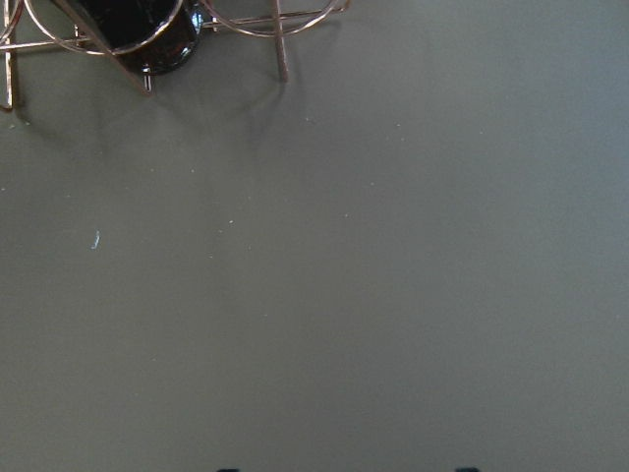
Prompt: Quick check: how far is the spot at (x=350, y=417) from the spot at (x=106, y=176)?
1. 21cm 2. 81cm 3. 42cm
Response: 1.

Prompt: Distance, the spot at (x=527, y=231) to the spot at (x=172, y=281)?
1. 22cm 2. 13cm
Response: 1.

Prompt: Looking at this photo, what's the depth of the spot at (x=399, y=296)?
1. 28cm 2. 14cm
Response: 1.

